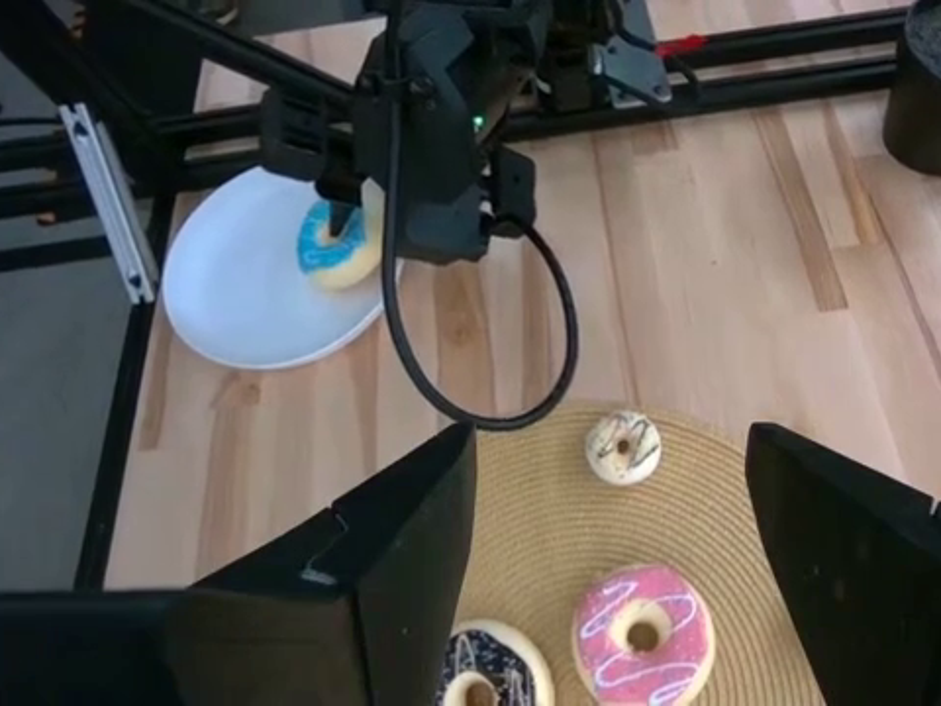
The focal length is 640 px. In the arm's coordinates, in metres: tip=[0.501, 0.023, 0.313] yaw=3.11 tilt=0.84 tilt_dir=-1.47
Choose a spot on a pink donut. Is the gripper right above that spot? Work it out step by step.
Pink donut: at (642, 632)
Where the gripper would land: (653, 610)
Error right in the picture ≈ -0.008 m
Error up in the picture ≈ -0.011 m
Picture right, in the arm's axes = (cos(yaw), sin(yaw)) = (cos(3.11), sin(3.11)) = (-1.000, 0.032)
Picture up, in the arm's axes = (-sin(yaw), cos(yaw)) = (-0.032, -1.000)
Move = error right × picture right + error up × picture up = -0.008 × (-1.000, 0.032) + (-0.011) × (-0.032, -1.000) = (0.008, 0.011) m
Target = tip + move = (0.501, 0.023) + (0.008, 0.011) = (0.509, 0.034) m
Distance to move = √(0.008² + 0.011²) = 0.014 m
Lined up (within 0.02 m)? 0.014 < 0.02, so yes
